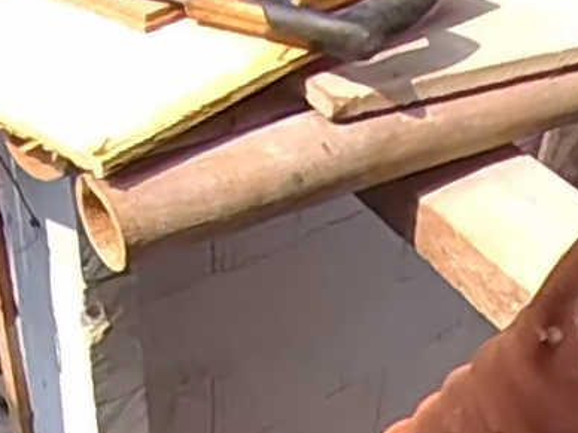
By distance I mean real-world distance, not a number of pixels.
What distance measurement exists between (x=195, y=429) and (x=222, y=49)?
1059 mm

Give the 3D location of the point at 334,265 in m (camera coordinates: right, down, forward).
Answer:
(0.075, 0.082, 1.675)

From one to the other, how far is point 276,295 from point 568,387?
130.4cm

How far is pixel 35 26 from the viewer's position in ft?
2.471

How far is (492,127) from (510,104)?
2.2cm

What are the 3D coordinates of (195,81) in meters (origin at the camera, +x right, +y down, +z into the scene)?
(-0.067, -0.098, 0.743)

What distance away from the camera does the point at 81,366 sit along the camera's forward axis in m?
1.257

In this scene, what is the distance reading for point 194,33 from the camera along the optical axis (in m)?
0.694

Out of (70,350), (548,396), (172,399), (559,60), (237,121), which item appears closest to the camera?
(548,396)

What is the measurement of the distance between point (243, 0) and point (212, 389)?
1.063m

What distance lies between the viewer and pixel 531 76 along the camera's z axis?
2.434ft

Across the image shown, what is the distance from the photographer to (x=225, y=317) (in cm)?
156.6

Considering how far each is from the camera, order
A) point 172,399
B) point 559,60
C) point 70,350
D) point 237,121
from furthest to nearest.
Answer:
point 172,399
point 70,350
point 559,60
point 237,121

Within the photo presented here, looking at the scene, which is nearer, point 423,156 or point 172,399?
point 423,156

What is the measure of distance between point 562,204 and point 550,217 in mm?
16

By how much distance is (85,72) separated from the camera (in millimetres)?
770

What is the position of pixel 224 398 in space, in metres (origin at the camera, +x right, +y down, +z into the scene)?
(-0.108, 0.303, 1.677)

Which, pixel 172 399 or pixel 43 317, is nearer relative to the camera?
pixel 43 317

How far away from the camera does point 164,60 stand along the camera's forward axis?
2.378ft

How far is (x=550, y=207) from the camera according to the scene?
691mm

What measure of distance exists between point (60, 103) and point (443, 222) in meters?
0.330

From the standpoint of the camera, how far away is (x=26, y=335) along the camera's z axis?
1397 millimetres

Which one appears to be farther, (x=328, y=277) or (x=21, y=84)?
(x=328, y=277)
